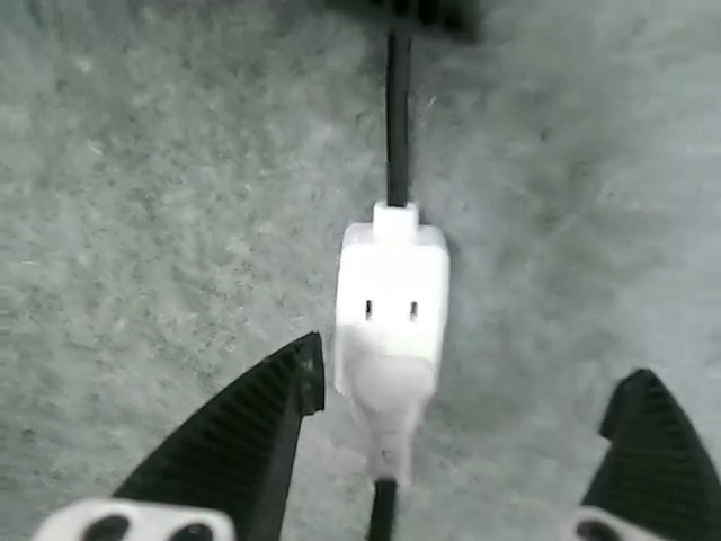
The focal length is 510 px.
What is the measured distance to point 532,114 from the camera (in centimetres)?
12.5

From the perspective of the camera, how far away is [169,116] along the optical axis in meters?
0.129

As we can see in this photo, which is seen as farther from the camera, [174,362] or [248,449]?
[174,362]

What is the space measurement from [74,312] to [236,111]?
0.083 m

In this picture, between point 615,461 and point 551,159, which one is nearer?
point 615,461

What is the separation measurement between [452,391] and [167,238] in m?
0.100

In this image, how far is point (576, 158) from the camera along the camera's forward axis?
0.130 metres

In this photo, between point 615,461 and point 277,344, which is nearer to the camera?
point 615,461

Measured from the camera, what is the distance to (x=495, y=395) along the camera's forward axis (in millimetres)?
167

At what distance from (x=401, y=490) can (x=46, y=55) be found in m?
0.173

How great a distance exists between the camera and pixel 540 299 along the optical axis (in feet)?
0.491

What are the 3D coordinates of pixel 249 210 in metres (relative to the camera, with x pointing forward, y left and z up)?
(0.140, 0.033, 0.017)

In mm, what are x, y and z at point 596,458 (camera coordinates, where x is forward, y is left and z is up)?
(179, -79, -66)

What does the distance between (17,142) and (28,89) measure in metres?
0.015

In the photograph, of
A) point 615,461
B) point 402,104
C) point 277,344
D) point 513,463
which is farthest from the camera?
point 513,463

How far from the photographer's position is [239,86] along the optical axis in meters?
0.125

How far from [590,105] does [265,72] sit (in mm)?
79

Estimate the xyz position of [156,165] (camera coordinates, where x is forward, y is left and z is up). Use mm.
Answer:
(135, 57, 28)

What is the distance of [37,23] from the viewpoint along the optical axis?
0.120 meters

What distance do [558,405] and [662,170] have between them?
0.080 m

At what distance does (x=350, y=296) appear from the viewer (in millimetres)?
129

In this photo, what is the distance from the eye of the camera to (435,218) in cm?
13.9

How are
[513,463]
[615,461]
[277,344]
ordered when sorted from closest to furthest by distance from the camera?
[615,461] < [277,344] < [513,463]
